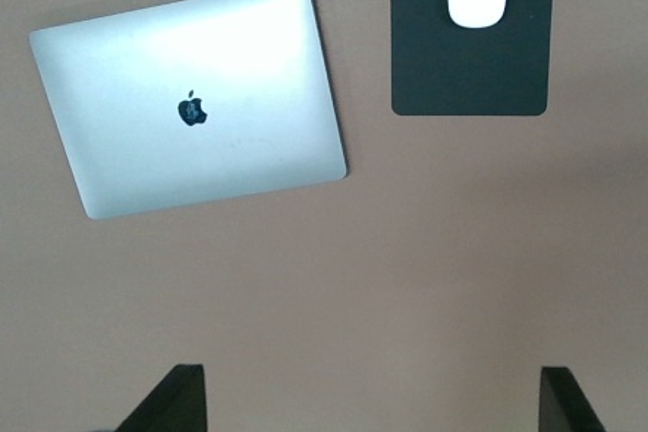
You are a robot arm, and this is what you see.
1. Roughly how long would you say the silver laptop is? Tell me briefly.
About 30.6 cm, I think.
2. Planning a pinch grasp on the silver laptop: how wide is it? Tell me briefly.
Looks like 21.0 cm.
3. Report the depth value at the silver laptop. Tell me briefly.
Approximately 60.8 cm.
